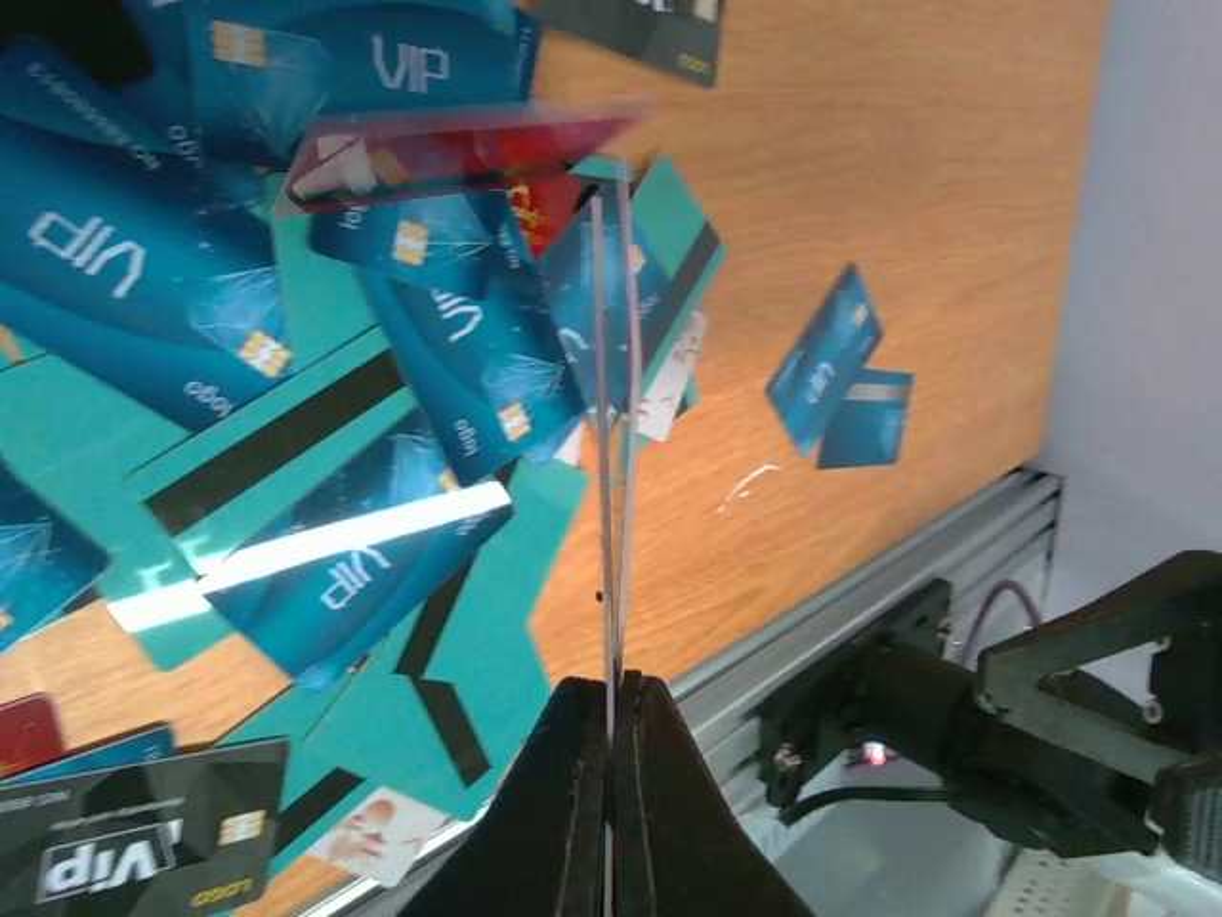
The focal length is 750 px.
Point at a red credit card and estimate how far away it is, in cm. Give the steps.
Pixel: (354, 161)
Edges: (454, 111), (465, 189)
Size in the image = √((465 − 454)² + (189 − 111)²) = 79 px
Actual size ≈ 2.1 cm
Distance from the camera = focal length × actual size / size in the image = 750 × 2.1 / 79 = 19.9 cm
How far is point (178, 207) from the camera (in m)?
0.174
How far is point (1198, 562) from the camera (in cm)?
19.7
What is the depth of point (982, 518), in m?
0.552
